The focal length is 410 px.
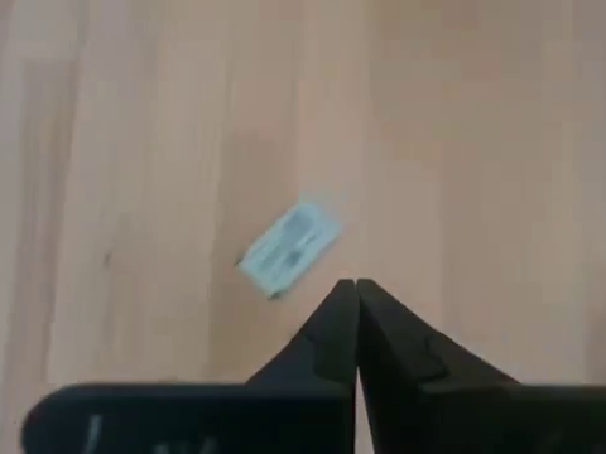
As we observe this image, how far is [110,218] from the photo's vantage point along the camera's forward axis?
0.851ft

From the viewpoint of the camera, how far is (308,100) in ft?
0.889

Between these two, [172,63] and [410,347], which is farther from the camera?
[172,63]

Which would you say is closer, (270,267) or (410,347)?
(410,347)

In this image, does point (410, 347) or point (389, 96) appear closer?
point (410, 347)

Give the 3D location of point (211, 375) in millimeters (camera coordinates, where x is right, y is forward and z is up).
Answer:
(-55, 248, -89)

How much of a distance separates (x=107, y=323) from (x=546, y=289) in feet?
0.906

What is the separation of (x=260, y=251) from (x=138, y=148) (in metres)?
0.103

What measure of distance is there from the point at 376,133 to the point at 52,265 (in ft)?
0.723

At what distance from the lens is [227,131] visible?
0.267 m

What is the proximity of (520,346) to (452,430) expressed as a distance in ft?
0.788

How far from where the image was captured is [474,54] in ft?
0.911

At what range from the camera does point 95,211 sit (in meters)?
0.260

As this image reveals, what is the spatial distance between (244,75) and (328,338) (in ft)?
0.791

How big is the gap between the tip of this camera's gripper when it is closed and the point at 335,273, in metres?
0.148

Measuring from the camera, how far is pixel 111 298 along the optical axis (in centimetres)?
25.3

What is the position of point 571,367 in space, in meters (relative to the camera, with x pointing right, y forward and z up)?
(0.171, 0.252, -0.090)

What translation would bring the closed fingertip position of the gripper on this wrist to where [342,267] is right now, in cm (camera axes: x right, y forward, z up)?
(1.1, 14.9, -0.7)

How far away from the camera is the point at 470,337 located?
0.831 feet

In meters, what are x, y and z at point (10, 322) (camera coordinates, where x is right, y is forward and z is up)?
(-0.176, 0.251, -0.058)

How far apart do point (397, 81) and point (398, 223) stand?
97 millimetres

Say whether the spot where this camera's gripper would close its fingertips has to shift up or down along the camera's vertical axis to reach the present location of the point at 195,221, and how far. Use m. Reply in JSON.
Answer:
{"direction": "up", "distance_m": 0.022}

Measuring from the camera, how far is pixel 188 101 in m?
0.270

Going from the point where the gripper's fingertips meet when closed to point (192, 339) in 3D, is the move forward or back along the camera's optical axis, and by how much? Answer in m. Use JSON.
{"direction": "forward", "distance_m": 0.142}

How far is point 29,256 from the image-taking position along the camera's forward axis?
0.841ft
